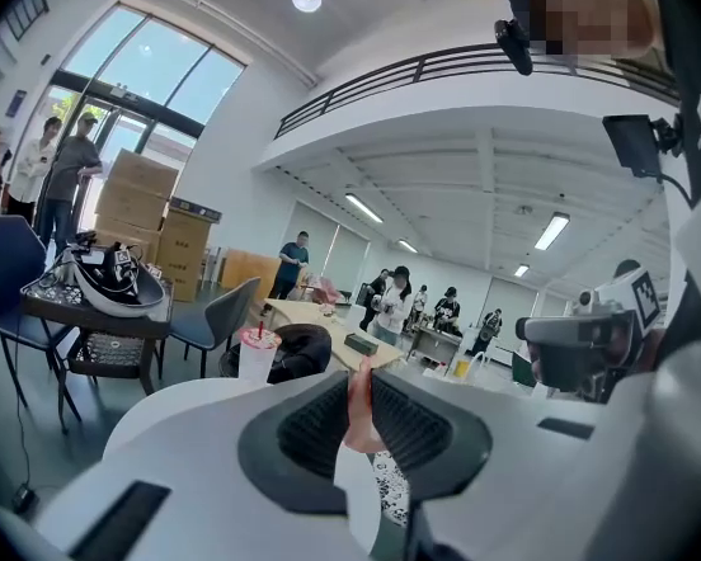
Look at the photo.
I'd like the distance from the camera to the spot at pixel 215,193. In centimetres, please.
It's 290.1 cm away.
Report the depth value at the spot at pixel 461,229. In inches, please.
Depth: 136.8 in.
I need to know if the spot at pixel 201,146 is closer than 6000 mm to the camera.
yes
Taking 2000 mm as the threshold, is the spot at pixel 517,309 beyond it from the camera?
yes
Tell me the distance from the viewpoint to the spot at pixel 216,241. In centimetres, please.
Depth: 316.7 cm.
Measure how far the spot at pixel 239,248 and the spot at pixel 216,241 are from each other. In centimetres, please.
The distance is about 47.2 cm.
